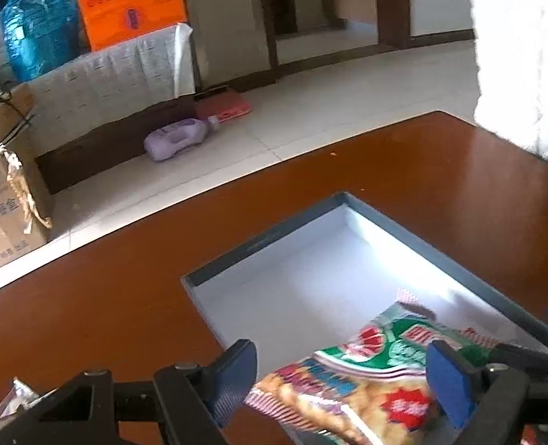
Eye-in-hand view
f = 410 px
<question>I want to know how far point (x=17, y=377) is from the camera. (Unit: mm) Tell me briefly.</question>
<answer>The camera's distance to point (x=17, y=377) comes out to 325 mm.</answer>
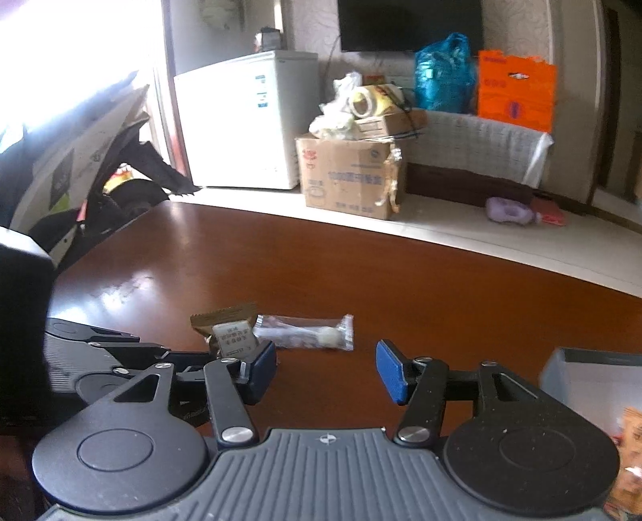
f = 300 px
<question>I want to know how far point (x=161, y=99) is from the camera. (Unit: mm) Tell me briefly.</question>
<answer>The camera's distance to point (x=161, y=99) comes out to 1703 mm.</answer>
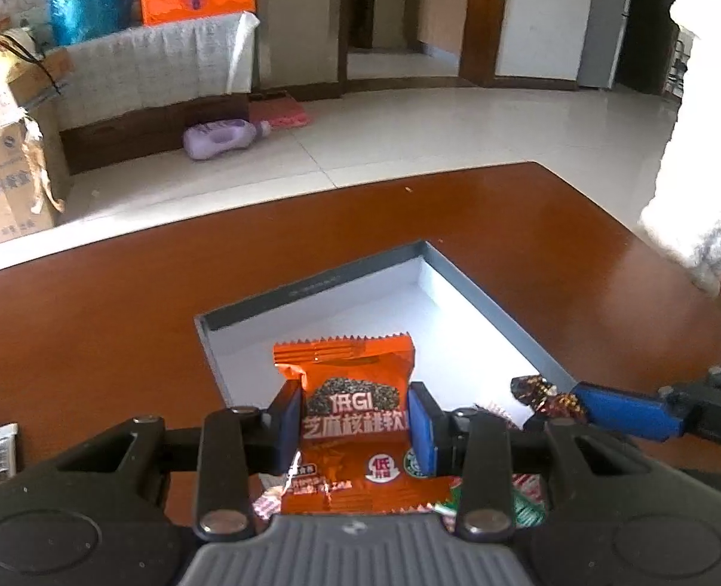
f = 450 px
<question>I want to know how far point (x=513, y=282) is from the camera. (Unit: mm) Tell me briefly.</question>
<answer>The camera's distance to point (x=513, y=282) comes out to 364 mm.</answer>
